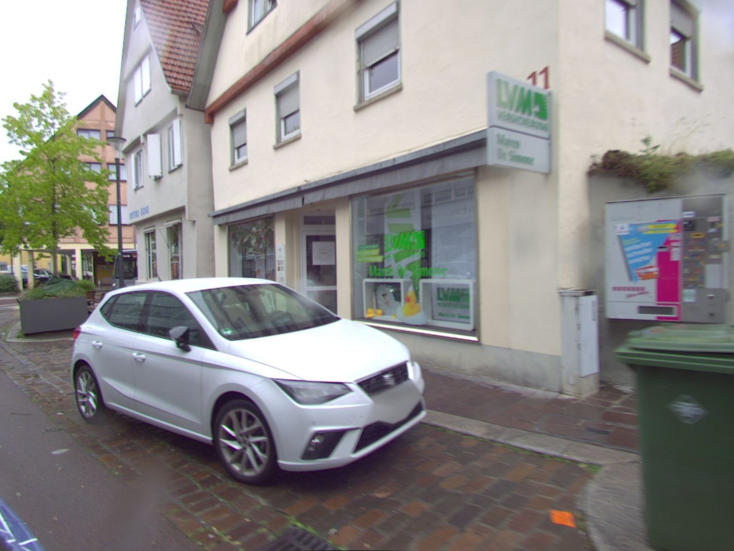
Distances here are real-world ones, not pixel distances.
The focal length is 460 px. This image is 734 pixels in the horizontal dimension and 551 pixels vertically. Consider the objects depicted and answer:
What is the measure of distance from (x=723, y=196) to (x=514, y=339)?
240 centimetres

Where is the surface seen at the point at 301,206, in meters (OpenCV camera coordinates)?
(-1.28, -1.30, 8.81)

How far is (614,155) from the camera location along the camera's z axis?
5492mm

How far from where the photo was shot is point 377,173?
6910 millimetres

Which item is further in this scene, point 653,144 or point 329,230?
point 329,230

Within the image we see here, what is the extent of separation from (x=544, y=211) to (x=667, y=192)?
1236 millimetres

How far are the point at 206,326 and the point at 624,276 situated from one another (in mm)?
4889

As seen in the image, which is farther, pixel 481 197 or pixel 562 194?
pixel 481 197

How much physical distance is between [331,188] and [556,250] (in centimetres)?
413

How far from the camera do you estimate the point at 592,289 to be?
510cm

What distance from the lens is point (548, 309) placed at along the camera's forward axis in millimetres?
5026

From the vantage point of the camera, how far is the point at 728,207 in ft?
14.5

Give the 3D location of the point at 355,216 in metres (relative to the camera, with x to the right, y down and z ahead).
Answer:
(-0.20, -1.00, 7.95)

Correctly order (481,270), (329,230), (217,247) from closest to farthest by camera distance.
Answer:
1. (481,270)
2. (329,230)
3. (217,247)

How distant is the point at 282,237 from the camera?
986 centimetres

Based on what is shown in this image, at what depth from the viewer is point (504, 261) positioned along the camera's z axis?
5443 mm

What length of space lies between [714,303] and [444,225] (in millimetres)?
3367

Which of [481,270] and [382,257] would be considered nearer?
[481,270]

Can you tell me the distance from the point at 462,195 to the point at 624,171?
212 centimetres

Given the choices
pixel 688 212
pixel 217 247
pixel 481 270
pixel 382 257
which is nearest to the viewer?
pixel 688 212

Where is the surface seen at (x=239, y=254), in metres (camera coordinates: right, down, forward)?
(-3.56, -0.56, 12.60)

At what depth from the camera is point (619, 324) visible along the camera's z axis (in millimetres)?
5123

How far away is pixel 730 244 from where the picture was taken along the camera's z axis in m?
4.41
